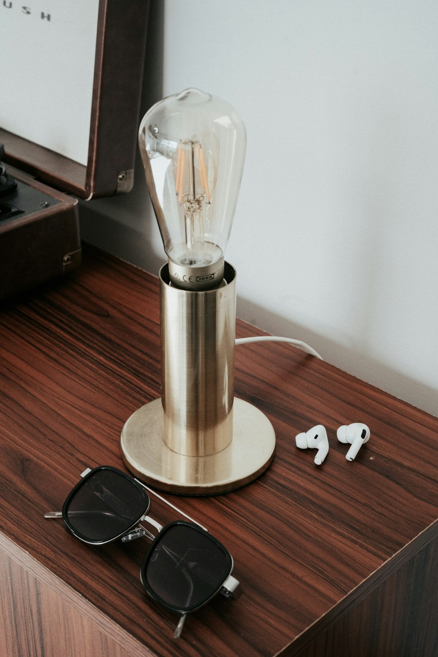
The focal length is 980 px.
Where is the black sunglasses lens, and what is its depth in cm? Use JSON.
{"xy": [185, 567], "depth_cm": 60.4}
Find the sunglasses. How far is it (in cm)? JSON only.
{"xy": [169, 551], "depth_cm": 61.2}
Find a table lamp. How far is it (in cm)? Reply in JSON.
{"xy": [196, 305], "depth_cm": 62.5}
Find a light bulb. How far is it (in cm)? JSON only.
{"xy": [194, 181], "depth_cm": 64.1}
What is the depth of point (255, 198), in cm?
82.9
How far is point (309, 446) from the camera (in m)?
0.706
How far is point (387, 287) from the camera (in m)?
0.763
